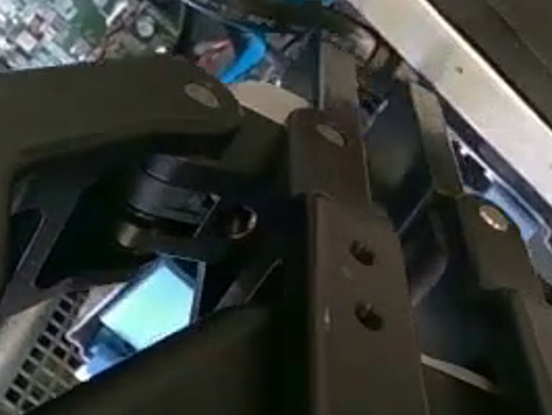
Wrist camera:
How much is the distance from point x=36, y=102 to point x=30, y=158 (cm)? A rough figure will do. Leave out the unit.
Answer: 1
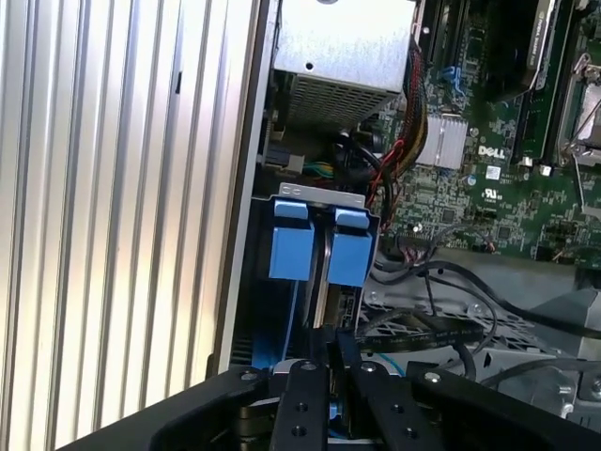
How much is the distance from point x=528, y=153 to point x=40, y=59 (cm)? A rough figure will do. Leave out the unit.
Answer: 42
